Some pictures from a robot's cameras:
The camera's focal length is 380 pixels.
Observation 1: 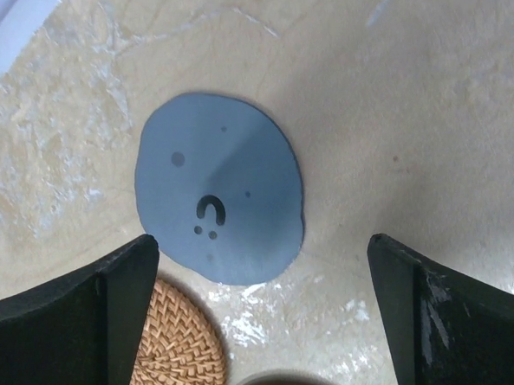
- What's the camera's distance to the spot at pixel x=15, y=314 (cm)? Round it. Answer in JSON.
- {"value_cm": 7}
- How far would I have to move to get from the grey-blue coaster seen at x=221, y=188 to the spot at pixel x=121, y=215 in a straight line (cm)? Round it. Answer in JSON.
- {"value_cm": 6}
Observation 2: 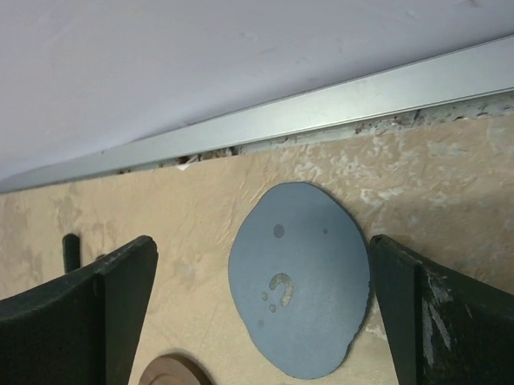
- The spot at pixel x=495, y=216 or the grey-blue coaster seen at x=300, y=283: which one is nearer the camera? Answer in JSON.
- {"value": "spot at pixel x=495, y=216"}
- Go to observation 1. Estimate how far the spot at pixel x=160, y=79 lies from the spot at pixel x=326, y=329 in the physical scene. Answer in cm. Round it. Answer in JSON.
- {"value_cm": 13}
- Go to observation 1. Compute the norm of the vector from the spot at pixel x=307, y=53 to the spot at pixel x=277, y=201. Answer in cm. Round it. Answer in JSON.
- {"value_cm": 6}
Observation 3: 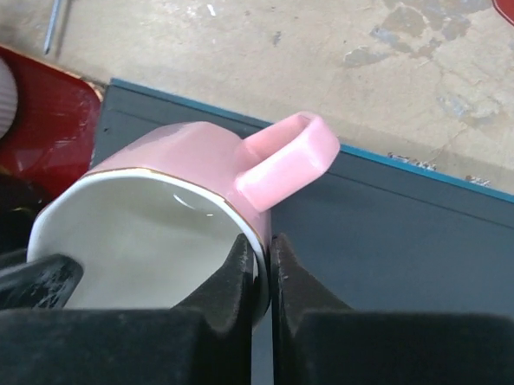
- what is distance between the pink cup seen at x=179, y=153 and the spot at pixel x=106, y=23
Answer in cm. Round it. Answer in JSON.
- {"value_cm": 22}
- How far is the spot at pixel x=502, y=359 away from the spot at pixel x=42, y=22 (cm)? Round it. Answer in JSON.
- {"value_cm": 36}
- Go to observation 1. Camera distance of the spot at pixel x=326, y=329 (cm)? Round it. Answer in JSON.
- {"value_cm": 17}
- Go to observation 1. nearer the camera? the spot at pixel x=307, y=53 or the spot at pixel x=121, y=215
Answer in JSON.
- {"value": "spot at pixel x=307, y=53"}
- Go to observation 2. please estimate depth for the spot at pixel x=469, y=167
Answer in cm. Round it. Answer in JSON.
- {"value_cm": 13}
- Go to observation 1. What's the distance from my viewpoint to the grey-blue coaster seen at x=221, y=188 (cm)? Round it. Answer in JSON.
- {"value_cm": 17}
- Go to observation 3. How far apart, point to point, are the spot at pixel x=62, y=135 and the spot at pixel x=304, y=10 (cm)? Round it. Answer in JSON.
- {"value_cm": 21}
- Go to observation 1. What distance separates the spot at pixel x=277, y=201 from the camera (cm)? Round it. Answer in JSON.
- {"value_cm": 16}
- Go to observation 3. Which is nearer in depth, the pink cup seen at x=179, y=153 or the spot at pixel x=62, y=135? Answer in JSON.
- {"value": "pink cup seen at x=179, y=153"}
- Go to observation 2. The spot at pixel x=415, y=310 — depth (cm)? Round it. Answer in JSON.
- {"value_cm": 10}
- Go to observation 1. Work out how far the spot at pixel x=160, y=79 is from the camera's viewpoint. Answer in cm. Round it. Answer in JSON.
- {"value_cm": 17}
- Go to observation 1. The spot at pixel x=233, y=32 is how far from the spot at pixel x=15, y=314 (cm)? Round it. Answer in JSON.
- {"value_cm": 12}
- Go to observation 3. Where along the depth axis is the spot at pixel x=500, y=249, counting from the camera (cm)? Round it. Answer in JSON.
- {"value_cm": 24}
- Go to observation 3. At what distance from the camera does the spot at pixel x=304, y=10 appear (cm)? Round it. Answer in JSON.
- {"value_cm": 28}
